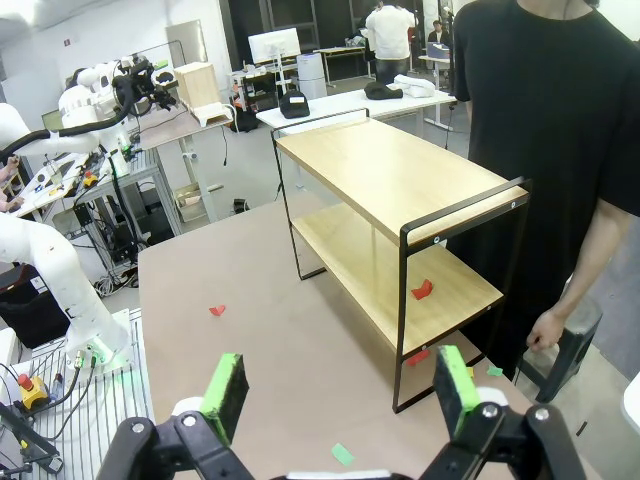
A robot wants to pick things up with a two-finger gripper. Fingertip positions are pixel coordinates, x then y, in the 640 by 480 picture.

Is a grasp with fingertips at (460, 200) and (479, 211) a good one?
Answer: Yes

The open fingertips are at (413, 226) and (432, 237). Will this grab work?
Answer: No

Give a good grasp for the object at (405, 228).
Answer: [[443, 199], [476, 222]]

